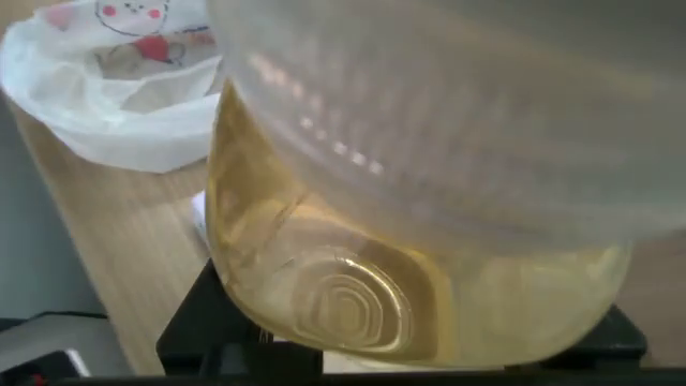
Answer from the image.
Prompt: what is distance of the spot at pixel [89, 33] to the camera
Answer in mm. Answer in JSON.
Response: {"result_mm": 355}

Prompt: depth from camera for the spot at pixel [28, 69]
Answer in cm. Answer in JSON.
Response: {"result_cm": 30.6}

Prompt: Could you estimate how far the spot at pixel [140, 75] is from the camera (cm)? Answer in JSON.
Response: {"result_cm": 40.5}

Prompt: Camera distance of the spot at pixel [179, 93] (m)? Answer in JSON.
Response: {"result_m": 0.415}

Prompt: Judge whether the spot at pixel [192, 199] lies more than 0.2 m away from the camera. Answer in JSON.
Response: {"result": true}

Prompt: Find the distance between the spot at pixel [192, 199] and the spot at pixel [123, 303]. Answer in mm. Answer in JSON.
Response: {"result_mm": 113}

